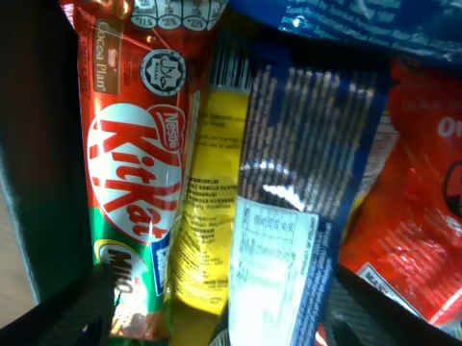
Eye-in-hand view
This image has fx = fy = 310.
Q1. To stop the red packet located at x=428, y=239 from being pushed sideways into the yellow packet located at x=208, y=216, which side of the red packet located at x=428, y=239 should a stopper go on, right or left, as the camera sees it?
a: left
b: right
A1. a

Q2. Suppose a hand passes sideways just in front of the lens, blocking the white label located at x=286, y=244 earlier than the KitKat bar located at x=134, y=178. From which side, left or right, did it enter?
a: left
b: right
A2. b

Q3. Would you disagree or agree with calling it a mistake to say the red packet located at x=428, y=239 is right of the gripper from the camera's view?
a: agree
b: disagree
A3. b

Q4. If this image loads line by line from the bottom up, which of the KitKat bar located at x=134, y=178 or the red packet located at x=428, y=239 appears on screen first?
a: the red packet
b: the KitKat bar
A4. a

Q5. Swinging the camera left or right would put the KitKat bar located at x=134, y=178 closer to the centre of view. Which is it?
a: right
b: left
A5. b

Q6. A tray lid slides in from the camera's right side. Which is hidden last: the yellow packet located at x=208, y=216 or the white label located at x=286, y=244?
a: the white label
b: the yellow packet
A6. b

